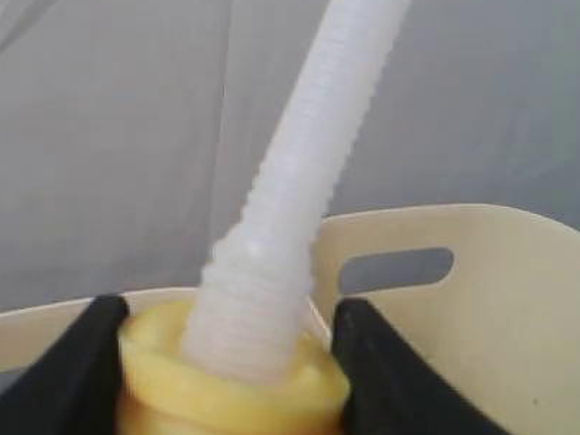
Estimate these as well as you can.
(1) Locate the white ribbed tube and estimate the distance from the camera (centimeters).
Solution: (323, 146), 12.2 centimetres
